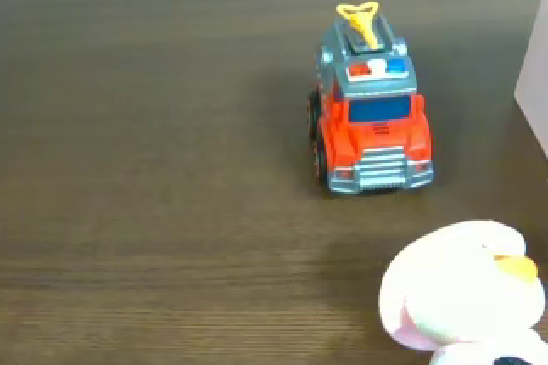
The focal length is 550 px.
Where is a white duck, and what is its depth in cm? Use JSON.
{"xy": [467, 311], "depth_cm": 21.1}
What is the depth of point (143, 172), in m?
0.36
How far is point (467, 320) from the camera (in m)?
0.21
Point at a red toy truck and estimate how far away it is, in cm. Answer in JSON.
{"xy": [372, 124], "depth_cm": 29.2}
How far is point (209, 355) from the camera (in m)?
0.26
